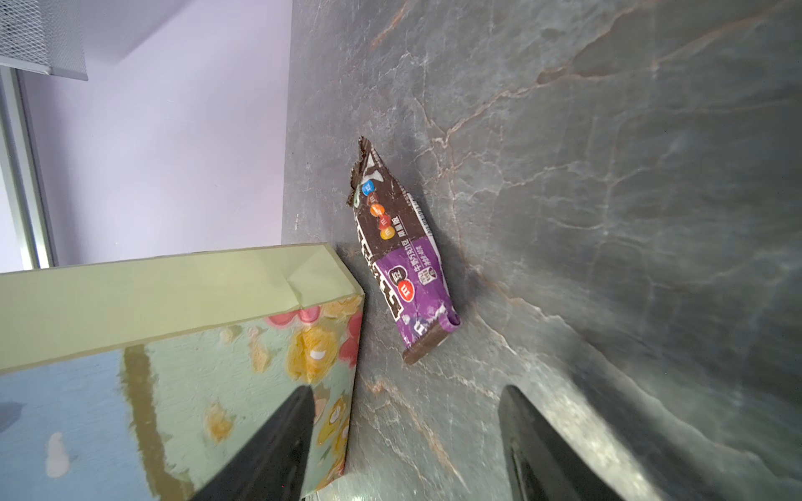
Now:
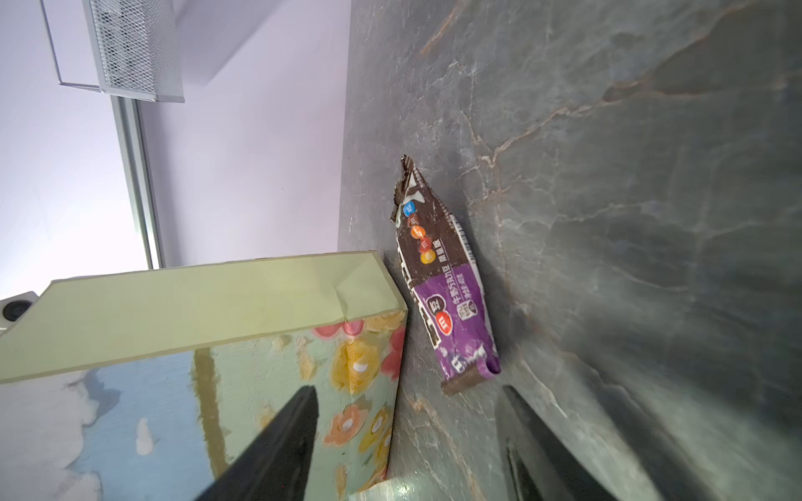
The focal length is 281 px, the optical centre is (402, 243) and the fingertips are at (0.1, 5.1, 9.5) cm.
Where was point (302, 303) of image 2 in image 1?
[251, 294]
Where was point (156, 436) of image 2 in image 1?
[73, 452]
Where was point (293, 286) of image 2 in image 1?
[238, 278]
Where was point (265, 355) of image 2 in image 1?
[212, 349]
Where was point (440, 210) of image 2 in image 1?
[398, 189]
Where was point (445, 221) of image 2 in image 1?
[403, 199]
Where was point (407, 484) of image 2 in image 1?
[368, 470]
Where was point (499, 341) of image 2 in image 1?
[456, 303]
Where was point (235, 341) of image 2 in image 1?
[176, 335]
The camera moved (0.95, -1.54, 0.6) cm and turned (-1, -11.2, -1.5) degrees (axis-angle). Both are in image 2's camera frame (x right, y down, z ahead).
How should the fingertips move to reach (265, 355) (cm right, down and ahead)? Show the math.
Match in image 1: (212, 349)
Lens distortion: small
Without the rotation = (212, 349) rotated by (1, 11.2, 1.5) degrees = (282, 329)
Parallax in y = 329 − 355 = -26 px
Pixels from centre = 329 − 243 = 86 px
Depth = (focal length × move down − pixels from centre × move ahead) ÷ parallax = (281 × (-1.54) − 86 × 0.6) ÷ (-26) = (-432.74 − 51.6) ÷ (-26) = -484.34 ÷ (-26) = 18.6 cm
Right of the camera ≈ -9.1 cm
Down from the camera ≈ 7.0 cm
Offset = (right, down, depth) − fingertips = (-9.1, 7.0, 18.6) − (0.1, 5.1, 9.5) = (-9.2, 1.9, 9.1) cm
Between the fingers? no
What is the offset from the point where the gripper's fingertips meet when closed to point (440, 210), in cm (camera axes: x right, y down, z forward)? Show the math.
Match in image 1: (398, 189)
Lens distortion: small
Without the rotation = (398, 189) rotated by (1, 11.2, 1.5) degrees = (455, 184)
Parallax in y = 184 − 210 = -26 px
Pixels from centre = 184 − 243 = -59 px
Depth = (focal length × move down − pixels from centre × move ahead) ÷ parallax = (281 × (-1.54) − (-59) × 0.6) ÷ (-26) = (-432.74 − (-35.4)) ÷ (-26) = -397.34 ÷ (-26) = 15.3 cm
Right of the camera = (x − centre x) × depth ÷ focal length = (440 − 402) × 15.3 ÷ 281 = 2.1 cm
Down from the camera = (y − centre y) × depth ÷ focal length = (210 − 243) × 15.3 ÷ 281 = -1.8 cm
Offset = (right, down, depth) − fingertips = (2.1, -1.8, 15.3) − (0.1, 5.1, 9.5) = (2.0, -6.9, 5.8) cm
Between the fingers? no
